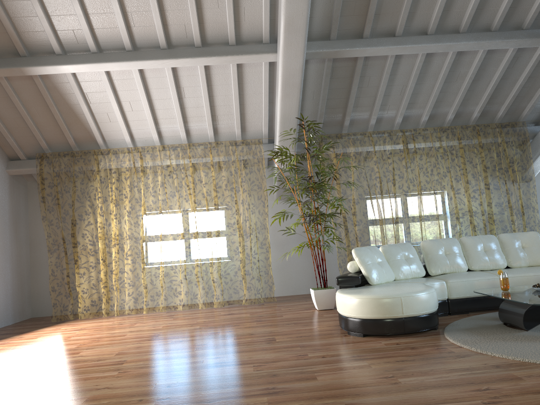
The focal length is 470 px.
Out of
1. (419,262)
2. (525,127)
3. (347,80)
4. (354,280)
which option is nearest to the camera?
(354,280)

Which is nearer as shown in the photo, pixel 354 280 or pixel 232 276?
pixel 354 280

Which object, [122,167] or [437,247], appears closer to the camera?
[437,247]

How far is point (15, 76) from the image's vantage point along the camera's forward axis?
608 centimetres

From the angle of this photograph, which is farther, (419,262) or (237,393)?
(419,262)

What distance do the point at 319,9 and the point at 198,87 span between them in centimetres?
198

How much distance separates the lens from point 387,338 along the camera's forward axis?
4048mm

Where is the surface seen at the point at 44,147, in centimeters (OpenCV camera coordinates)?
(-347, -84, 720)

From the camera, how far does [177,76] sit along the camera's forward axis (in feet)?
20.8

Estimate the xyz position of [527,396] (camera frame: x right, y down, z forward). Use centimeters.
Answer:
(132, 100, 240)

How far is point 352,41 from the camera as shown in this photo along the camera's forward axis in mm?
5954

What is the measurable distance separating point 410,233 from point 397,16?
7.51 meters

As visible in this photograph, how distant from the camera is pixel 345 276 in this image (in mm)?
4686

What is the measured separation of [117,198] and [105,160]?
140 cm

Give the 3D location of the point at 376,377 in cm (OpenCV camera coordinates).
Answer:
(67, 110, 295)

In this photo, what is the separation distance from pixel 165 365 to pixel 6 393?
43.4 inches

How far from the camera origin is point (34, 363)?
13.7 ft

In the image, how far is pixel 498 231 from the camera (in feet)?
39.7

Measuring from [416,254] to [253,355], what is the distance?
254cm

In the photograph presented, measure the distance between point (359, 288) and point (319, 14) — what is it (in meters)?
3.32

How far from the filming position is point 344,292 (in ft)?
14.6

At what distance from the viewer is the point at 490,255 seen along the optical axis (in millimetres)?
5426

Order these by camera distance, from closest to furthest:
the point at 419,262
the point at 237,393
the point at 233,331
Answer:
the point at 237,393 < the point at 233,331 < the point at 419,262
